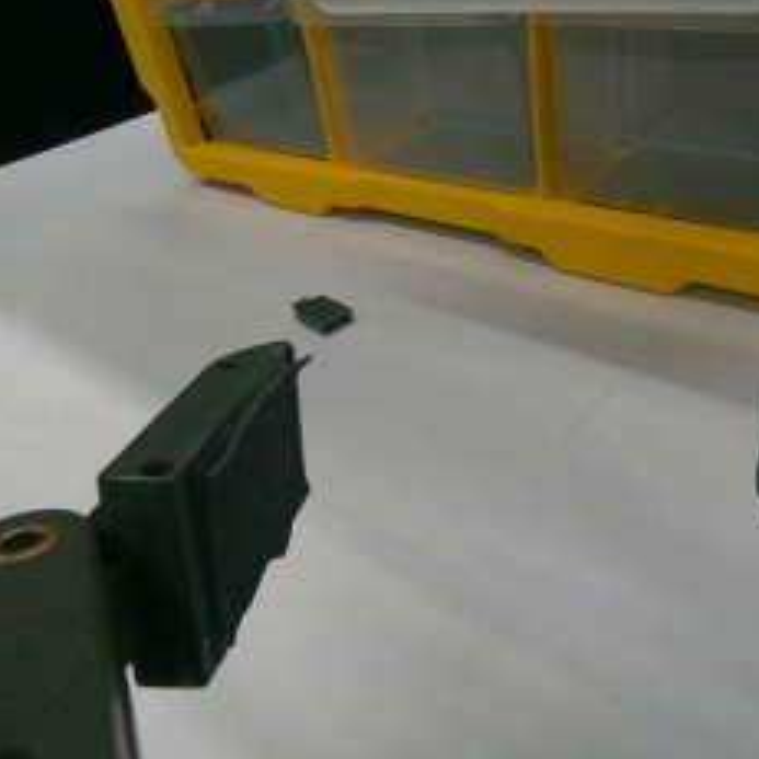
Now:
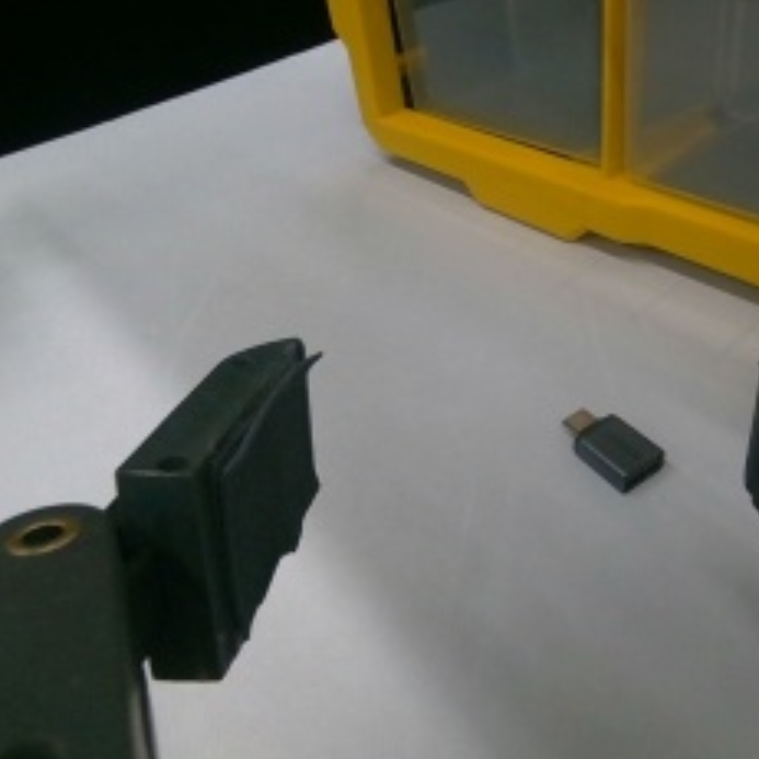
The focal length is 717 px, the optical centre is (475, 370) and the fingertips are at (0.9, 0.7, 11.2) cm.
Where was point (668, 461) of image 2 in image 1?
[354, 316]
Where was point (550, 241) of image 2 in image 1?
[310, 218]
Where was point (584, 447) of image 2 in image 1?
[301, 314]
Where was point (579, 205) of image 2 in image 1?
[322, 186]
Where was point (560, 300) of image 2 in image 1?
[308, 248]
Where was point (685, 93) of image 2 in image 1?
[393, 110]
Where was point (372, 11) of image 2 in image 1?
[170, 72]
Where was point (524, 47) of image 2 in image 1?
[296, 93]
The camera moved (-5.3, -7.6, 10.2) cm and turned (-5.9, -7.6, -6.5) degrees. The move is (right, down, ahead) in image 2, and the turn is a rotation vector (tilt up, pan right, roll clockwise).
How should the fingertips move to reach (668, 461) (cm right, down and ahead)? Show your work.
Match in image 1: (354, 316)
Lens distortion: small
With the camera's turn undone = (354, 316) rotated by (5.9, 7.6, 6.5) degrees = (460, 234)
Disparity in y = 234 − 461 = -227 px
Pixels from centre = 234 − 370 = -136 px
Depth = (focal length × move down − pixels from centre × move ahead) / disparity = (717 × (-7.6) − (-136) × 10.2) / (-227) = (-5449.2 − (-1387.2)) / (-227) = -4062 / (-227) = 17.9 cm
Right of the camera = (x − centre x) × depth / focal length = (668 − 475) × 17.9 / 717 = 4.8 cm
Down from the camera = (y − centre y) × depth / focal length = (461 − 370) × 17.9 / 717 = 2.3 cm
From the fingertips = (right, down, depth) − fingertips = (4.8, 2.3, 17.9) − (0.9, 0.7, 11.2) = (3.9, 1.6, 6.7) cm
If I closed now, would that point be between the fingertips? no
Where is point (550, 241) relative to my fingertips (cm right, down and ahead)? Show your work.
Match in image 1: (310, 218)
Lens distortion: small
With the camera's turn undone = (310, 218) rotated by (5.9, 7.6, 6.5) degrees = (427, 130)
Disparity in x = 427 − 550 = -123 px
Pixels from centre = 427 − 475 = -48 px
Depth = (focal length × move right − pixels from centre × move ahead) / disparity = (717 × (-5.3) − (-48) × 10.2) / (-123) = (-3800.1 − (-489.6)) / (-123) = -3310.5 / (-123) = 26.9 cm
Right of the camera = (x − centre x) × depth / focal length = (550 − 475) × 26.9 / 717 = 2.8 cm
Down from the camera = (y − centre y) × depth / focal length = (241 − 370) × 26.9 / 717 = -4.8 cm
From the fingertips = (right, down, depth) − fingertips = (2.8, -4.8, 26.9) − (0.9, 0.7, 11.2) = (1.9, -5.5, 15.7) cm
If I closed now, would that point be between the fingertips? no
